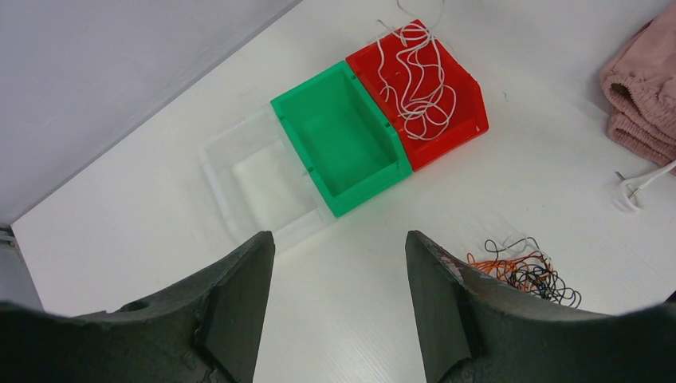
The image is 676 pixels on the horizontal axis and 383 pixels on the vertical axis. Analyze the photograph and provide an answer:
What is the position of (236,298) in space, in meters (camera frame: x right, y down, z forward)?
(-0.030, 0.029, 0.095)

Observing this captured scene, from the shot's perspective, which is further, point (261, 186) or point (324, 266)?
point (261, 186)

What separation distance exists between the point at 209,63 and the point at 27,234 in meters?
0.42

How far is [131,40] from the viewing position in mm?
519

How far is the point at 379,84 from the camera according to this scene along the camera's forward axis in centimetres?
50.0

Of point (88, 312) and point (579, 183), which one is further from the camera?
point (88, 312)

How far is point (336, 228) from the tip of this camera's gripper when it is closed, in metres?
0.34

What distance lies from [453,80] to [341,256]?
0.28m

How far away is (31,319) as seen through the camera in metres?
0.04

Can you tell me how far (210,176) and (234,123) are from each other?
10.2 cm

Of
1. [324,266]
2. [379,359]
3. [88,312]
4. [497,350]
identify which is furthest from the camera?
[88,312]

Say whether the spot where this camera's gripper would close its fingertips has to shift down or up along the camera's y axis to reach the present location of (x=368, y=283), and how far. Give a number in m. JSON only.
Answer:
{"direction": "down", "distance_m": 0.101}

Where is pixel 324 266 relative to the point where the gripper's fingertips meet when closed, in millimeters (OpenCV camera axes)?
(-24, 82, 323)

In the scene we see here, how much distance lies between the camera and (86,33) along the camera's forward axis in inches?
18.67

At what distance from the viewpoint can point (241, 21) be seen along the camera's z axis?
61.7cm

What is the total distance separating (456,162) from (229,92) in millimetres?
395

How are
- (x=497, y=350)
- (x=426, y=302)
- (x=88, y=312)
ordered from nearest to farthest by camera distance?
(x=497, y=350) → (x=426, y=302) → (x=88, y=312)

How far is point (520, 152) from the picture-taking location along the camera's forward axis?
1.562ft

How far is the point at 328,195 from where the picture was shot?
1.453 ft

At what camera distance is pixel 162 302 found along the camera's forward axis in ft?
0.24

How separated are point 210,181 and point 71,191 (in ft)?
0.88

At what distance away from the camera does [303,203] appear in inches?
19.90

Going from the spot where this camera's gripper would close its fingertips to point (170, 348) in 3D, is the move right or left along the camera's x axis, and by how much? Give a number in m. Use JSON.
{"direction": "left", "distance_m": 0.028}

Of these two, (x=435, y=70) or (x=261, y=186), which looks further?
(x=261, y=186)

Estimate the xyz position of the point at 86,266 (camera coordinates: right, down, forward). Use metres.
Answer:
(-0.403, 0.115, 0.534)

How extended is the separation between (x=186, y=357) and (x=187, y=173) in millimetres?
544

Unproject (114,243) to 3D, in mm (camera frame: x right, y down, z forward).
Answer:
(-362, 81, 540)
